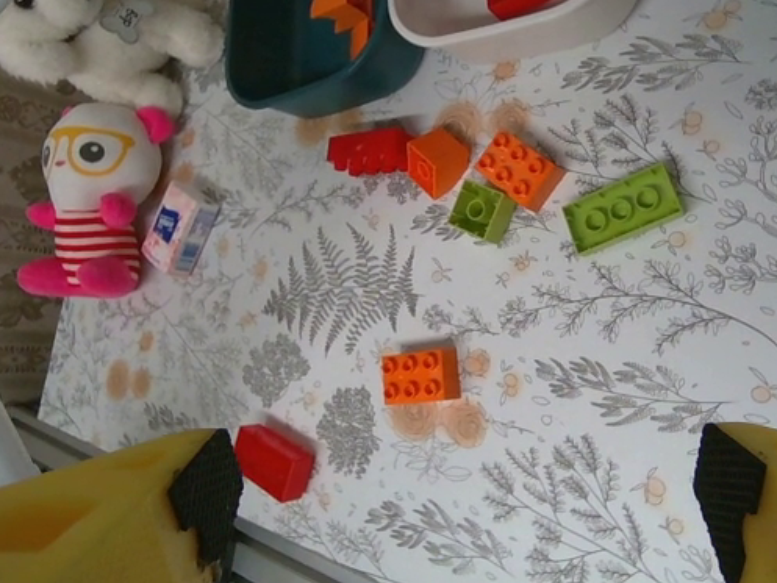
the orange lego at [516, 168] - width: 3 cm.
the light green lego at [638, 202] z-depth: 34 cm.
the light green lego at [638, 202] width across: 3 cm.
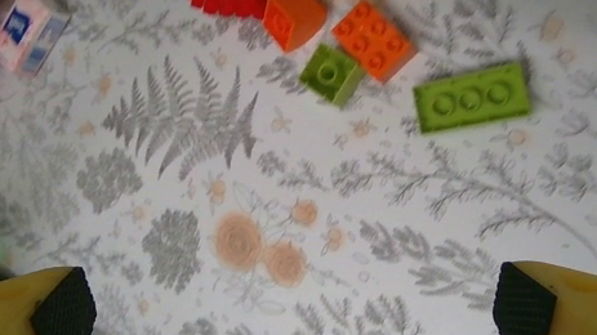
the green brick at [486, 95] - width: 3 cm.
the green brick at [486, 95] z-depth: 30 cm.
